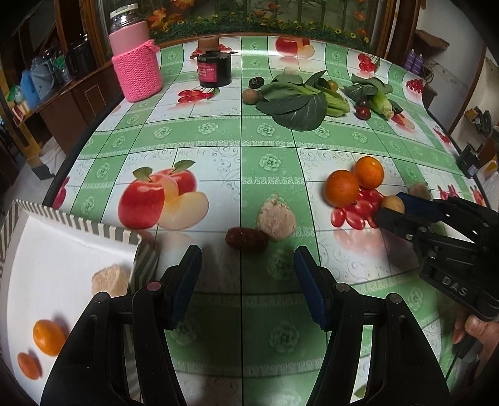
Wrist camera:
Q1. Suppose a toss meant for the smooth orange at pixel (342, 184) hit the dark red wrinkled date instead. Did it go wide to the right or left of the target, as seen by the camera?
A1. left

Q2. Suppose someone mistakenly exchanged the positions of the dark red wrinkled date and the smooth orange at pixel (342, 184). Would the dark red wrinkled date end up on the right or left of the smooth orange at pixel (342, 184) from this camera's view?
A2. right

